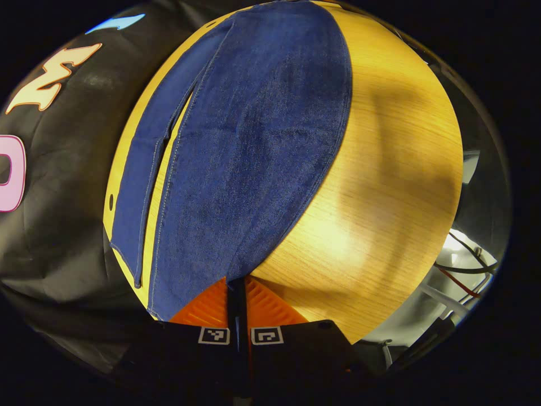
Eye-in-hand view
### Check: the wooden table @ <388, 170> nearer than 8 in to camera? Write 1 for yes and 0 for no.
1

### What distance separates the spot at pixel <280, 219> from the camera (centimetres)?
12.1 cm.

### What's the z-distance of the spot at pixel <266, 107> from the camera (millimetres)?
133 mm.

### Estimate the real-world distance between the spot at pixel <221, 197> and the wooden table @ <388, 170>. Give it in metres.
0.128 m.

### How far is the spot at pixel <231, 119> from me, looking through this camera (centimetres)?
15.2 cm.

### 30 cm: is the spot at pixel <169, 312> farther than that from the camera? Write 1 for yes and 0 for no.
0

